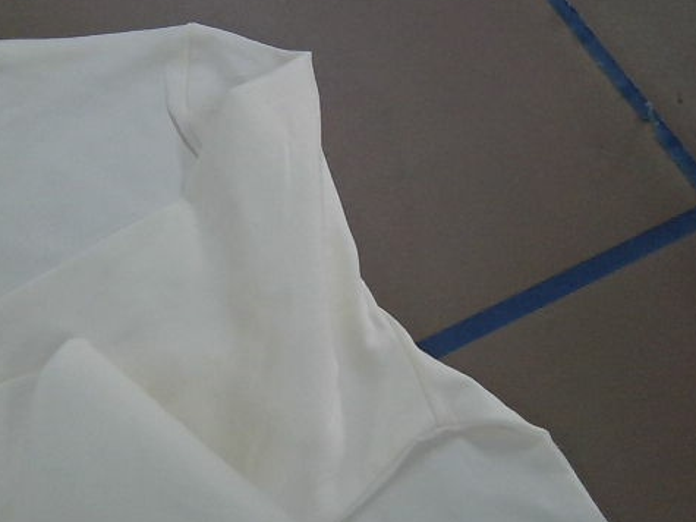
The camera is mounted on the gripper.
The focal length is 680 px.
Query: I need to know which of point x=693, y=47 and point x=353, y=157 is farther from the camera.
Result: Point x=693, y=47
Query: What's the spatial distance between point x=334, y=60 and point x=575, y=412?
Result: Around 199 millimetres
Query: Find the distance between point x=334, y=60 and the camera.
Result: Around 341 millimetres
